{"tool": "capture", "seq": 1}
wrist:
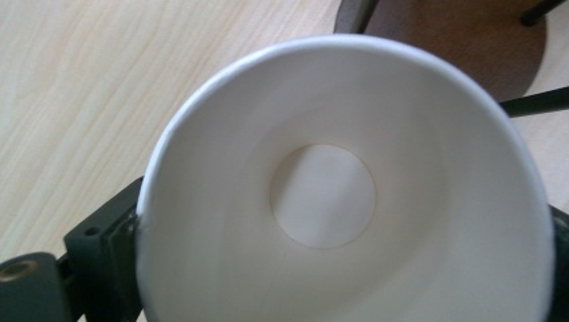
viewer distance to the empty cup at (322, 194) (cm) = 16
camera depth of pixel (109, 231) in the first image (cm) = 6
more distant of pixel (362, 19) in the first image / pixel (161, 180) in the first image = pixel (362, 19) in the first image
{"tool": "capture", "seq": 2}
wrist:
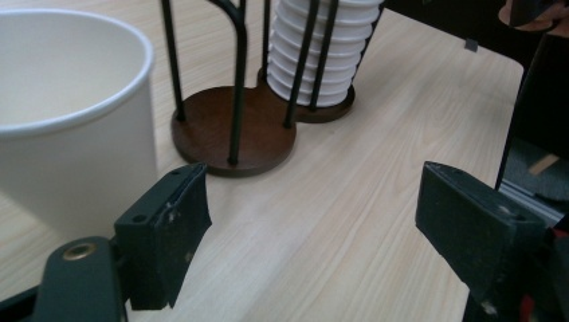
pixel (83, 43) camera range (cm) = 15
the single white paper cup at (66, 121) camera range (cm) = 10
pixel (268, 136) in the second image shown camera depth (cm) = 25
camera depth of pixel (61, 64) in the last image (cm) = 15
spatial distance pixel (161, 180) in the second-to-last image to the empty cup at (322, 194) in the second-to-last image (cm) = 11
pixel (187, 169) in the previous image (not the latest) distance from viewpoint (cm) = 7
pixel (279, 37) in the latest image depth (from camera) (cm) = 25
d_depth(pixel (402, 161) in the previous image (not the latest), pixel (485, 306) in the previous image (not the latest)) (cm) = 4
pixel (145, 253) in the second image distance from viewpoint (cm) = 6
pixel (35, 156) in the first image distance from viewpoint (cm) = 19
